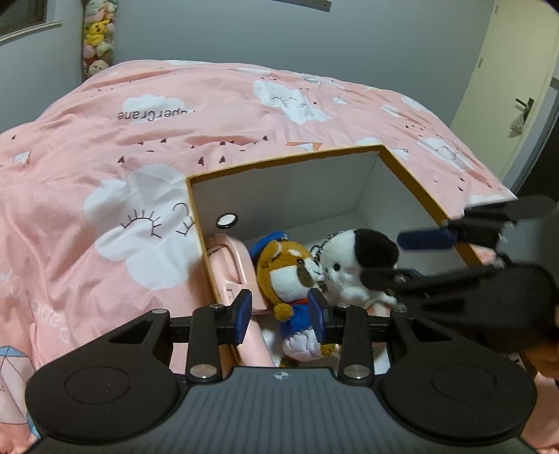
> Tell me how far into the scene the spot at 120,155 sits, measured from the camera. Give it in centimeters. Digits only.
29.1
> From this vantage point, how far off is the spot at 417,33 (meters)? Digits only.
1.431
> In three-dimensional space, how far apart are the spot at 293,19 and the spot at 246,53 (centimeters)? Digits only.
44.0
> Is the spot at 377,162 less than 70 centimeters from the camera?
Yes
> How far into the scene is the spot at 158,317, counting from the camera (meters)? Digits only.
0.088
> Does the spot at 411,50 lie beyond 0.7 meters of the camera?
Yes
